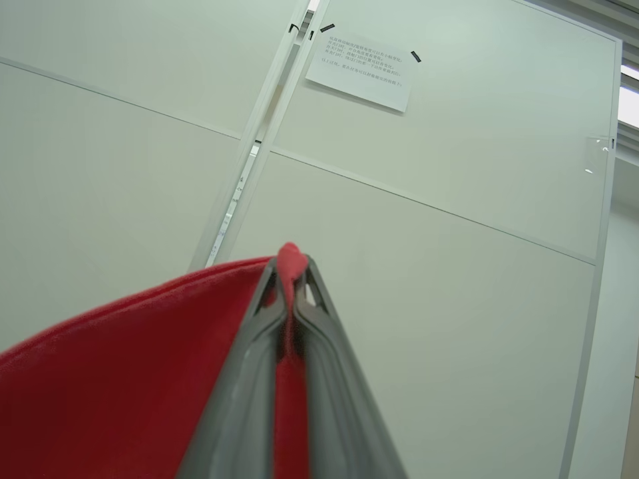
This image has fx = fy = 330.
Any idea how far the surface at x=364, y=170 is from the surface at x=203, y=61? 579mm.
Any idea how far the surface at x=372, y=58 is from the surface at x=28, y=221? 1095mm.
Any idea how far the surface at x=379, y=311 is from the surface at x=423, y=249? 217mm.
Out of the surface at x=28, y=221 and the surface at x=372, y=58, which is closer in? The surface at x=28, y=221.
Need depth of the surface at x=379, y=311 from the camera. 902mm.
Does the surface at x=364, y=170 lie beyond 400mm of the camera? Yes.
